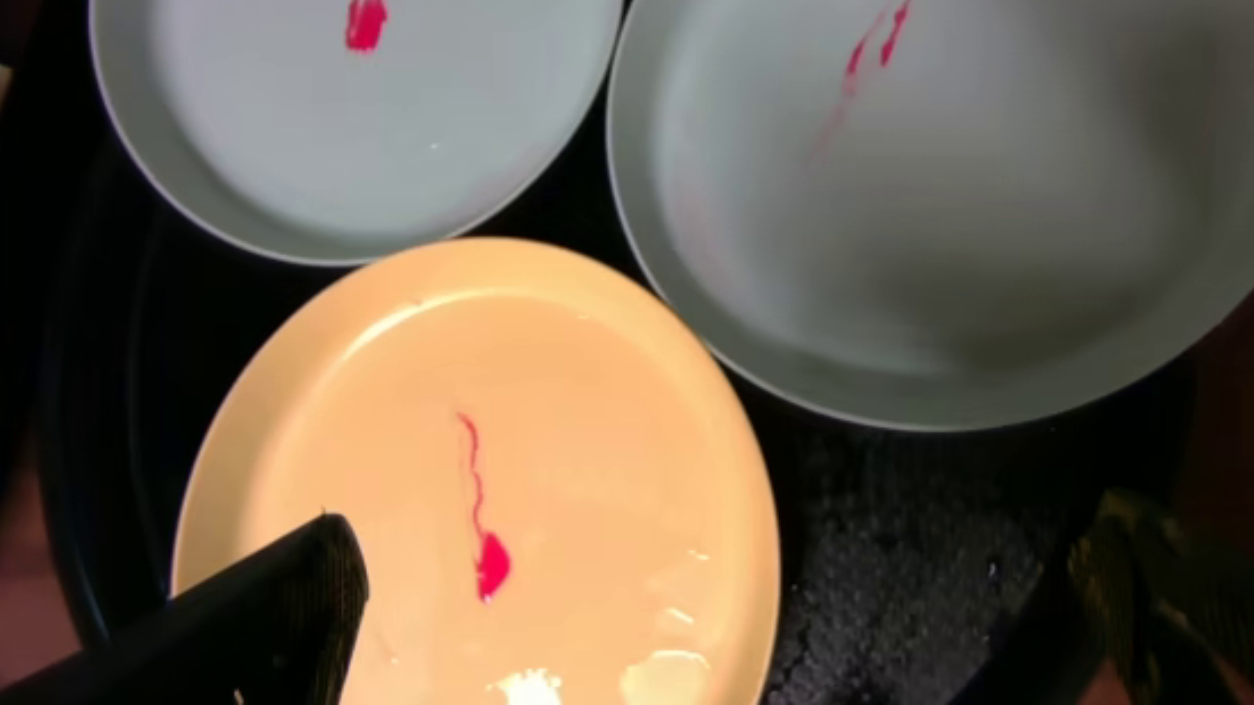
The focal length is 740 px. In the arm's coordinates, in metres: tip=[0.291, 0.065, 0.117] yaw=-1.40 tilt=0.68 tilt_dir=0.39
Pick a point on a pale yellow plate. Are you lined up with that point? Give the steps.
Pale yellow plate: pixel (485, 330)
Spot straight below the gripper: (774, 514)
Gap right in the image ≈ -0.092 m
Gap up in the image ≈ 0.054 m
Image right, in the arm's axes = (cos(yaw), sin(yaw)) = (cos(-1.40), sin(-1.40)) = (0.170, -0.985)
Image up, in the arm's axes = (-sin(yaw), cos(yaw)) = (0.985, 0.170)
Move = gap right × image right + gap up × image up = -0.092 × (0.170, -0.985) + 0.054 × (0.985, 0.170) = (0.038, 0.100) m
Target = tip + move = (0.291, 0.065) + (0.038, 0.100) = (0.329, 0.165) m
Length of the move = √(0.038² + 0.100²) = 0.107 m
Lined up (within 0.02 m)? 0.107 ≥ 0.02, so no
